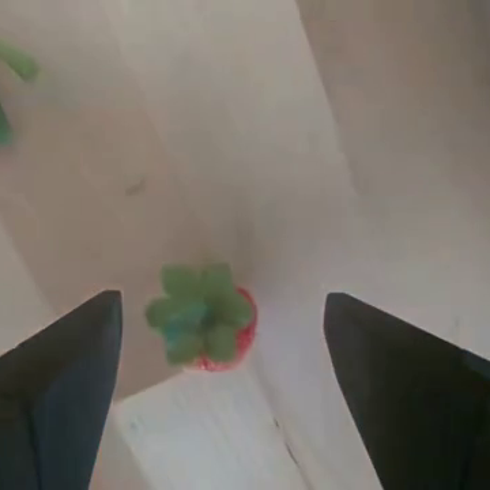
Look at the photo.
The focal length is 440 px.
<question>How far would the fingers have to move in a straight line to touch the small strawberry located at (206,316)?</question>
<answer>9 mm</answer>
